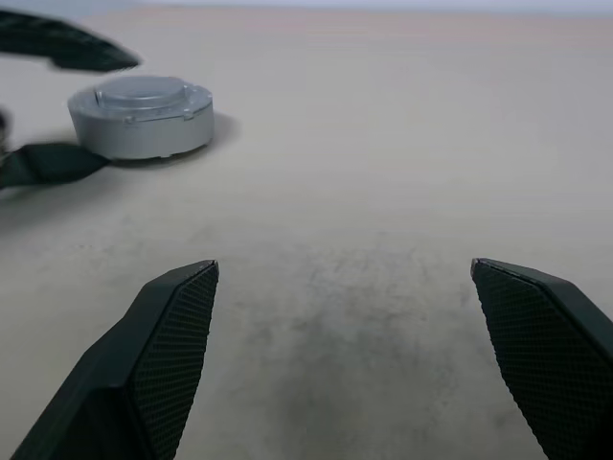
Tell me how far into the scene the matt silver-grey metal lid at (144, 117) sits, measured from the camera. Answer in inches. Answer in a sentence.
The distance from the camera to the matt silver-grey metal lid at (144, 117) is 9 inches.

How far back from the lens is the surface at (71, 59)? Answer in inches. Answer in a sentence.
In this image, the depth of the surface at (71, 59) is roughly 8 inches.

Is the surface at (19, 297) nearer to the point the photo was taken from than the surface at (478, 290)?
No.

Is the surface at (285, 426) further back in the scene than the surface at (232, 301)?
No.

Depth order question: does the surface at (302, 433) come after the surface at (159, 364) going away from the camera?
Yes.

